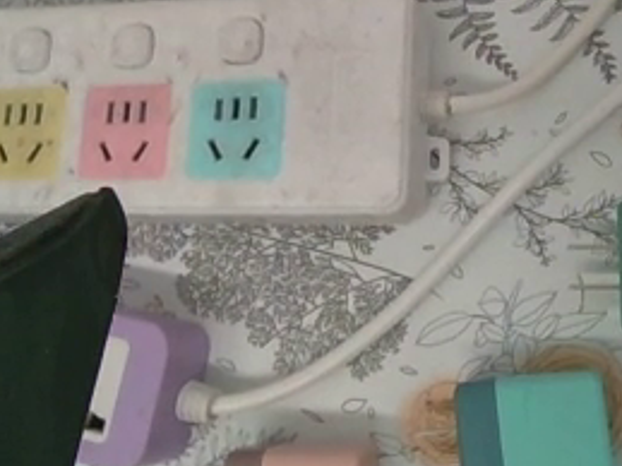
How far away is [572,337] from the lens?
0.311 meters

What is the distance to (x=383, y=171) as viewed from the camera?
0.306 m

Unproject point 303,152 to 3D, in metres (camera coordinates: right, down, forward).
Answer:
(-0.002, -0.027, 0.316)

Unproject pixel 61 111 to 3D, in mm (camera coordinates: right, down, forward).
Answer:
(-89, -44, 349)

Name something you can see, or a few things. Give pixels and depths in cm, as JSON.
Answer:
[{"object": "white strip", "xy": [61, 104], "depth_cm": 34.9}]

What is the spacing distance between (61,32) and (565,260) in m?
0.199

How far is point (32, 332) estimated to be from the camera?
0.123 m

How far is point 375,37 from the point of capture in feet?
1.021

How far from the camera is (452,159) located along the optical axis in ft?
1.083

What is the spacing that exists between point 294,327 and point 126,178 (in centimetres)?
7.8

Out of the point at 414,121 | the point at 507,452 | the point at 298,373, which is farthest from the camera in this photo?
the point at 298,373

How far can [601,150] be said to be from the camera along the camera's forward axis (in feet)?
1.025

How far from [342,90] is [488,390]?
107 millimetres

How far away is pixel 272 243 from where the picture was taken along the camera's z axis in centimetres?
35.0

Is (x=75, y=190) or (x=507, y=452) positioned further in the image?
(x=75, y=190)

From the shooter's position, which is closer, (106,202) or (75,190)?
(106,202)

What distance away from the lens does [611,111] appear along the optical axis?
29.8 cm

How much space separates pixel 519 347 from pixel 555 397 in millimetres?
33
